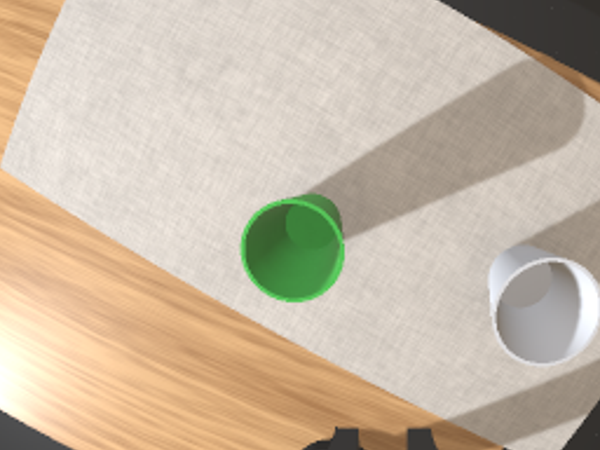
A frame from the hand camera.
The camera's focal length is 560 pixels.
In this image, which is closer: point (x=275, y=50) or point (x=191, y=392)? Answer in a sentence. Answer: The nearer one is point (x=275, y=50).
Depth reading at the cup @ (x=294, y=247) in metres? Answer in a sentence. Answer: It's roughly 0.487 meters from the lens.
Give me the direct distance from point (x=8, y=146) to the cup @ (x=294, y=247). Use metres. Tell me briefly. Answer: Looks like 0.317 meters.
